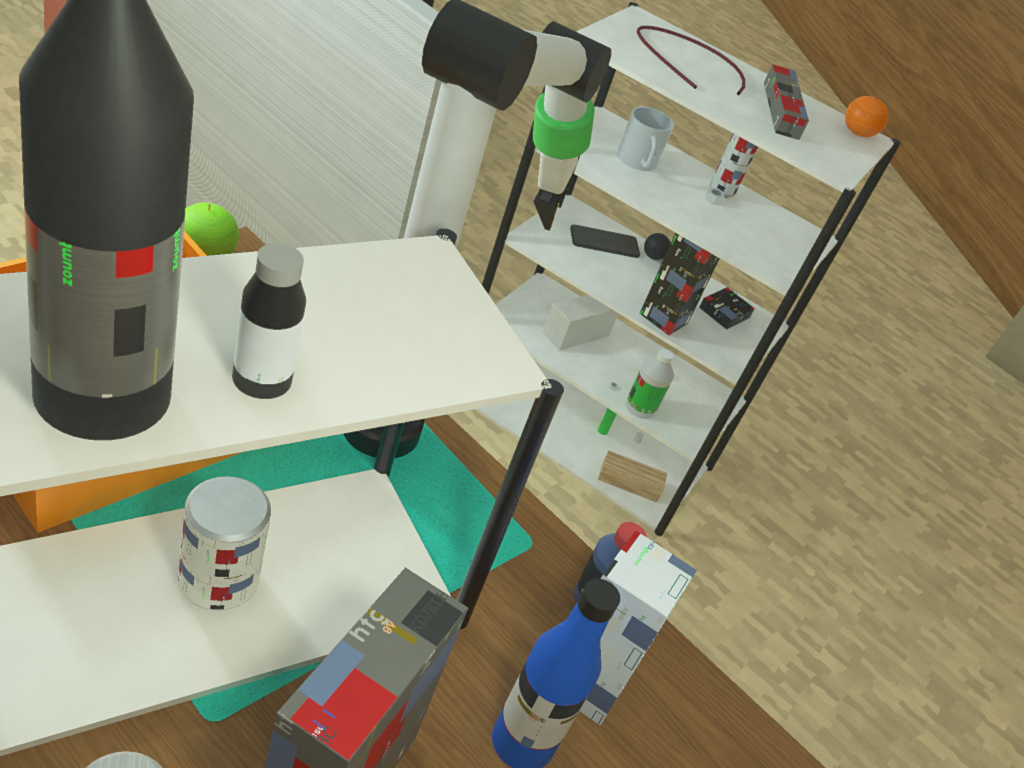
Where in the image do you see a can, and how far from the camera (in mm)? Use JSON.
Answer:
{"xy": [223, 542], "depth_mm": 922}

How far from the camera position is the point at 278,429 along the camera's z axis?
29.34 inches

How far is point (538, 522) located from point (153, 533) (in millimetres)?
406

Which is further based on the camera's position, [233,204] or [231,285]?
[233,204]

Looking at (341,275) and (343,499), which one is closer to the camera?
(341,275)

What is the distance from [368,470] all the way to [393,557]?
118 millimetres

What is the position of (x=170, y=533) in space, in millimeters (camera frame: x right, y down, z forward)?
(-331, 145, 1041)

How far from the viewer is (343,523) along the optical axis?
1105 mm

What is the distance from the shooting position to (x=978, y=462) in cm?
278.7

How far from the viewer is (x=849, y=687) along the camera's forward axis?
2133 millimetres

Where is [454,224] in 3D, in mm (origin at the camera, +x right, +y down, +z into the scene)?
(-54, -150, 1011)

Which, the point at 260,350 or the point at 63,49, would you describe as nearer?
the point at 63,49

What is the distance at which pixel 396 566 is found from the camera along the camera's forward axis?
108.3 cm

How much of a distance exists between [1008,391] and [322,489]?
253.0 cm

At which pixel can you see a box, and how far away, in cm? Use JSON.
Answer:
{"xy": [371, 683], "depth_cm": 75.9}

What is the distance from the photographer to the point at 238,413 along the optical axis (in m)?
0.746

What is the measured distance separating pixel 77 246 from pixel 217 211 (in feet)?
2.479

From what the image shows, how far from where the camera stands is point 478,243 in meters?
2.906

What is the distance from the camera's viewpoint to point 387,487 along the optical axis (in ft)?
3.793
